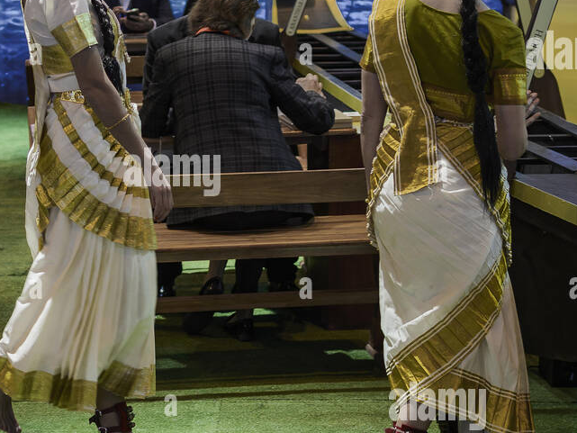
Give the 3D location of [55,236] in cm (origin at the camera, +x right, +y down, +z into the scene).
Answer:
(-57, 5, 318)

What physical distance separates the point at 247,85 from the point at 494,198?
1.43 m

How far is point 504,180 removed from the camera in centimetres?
324

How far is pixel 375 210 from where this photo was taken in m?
3.31

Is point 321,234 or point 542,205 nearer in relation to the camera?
point 542,205

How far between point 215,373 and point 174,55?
1.09m

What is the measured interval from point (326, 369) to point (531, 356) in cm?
71

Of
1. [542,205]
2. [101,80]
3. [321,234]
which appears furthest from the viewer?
[321,234]

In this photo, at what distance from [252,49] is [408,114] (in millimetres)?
1337

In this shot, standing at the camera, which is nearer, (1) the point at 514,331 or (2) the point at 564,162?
(1) the point at 514,331

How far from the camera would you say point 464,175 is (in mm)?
3169

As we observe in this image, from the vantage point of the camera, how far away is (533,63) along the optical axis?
152 inches

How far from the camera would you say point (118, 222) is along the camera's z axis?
3.17 metres

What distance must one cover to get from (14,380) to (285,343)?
1.53 metres

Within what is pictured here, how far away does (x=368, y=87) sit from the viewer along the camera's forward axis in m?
3.30

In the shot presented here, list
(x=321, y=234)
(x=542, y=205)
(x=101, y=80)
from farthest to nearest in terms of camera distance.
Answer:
(x=321, y=234), (x=542, y=205), (x=101, y=80)

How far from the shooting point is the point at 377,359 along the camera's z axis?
4.39 metres

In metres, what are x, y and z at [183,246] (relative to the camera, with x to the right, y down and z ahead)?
(-0.33, 0.09, 4.11)

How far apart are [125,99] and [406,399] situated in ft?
3.37

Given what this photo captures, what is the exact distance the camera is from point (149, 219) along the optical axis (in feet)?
10.6

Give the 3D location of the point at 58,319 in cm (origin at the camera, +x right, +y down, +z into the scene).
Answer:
(-57, 25, 317)

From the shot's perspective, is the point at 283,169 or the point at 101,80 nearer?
the point at 101,80

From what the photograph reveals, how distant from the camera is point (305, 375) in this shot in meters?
4.25
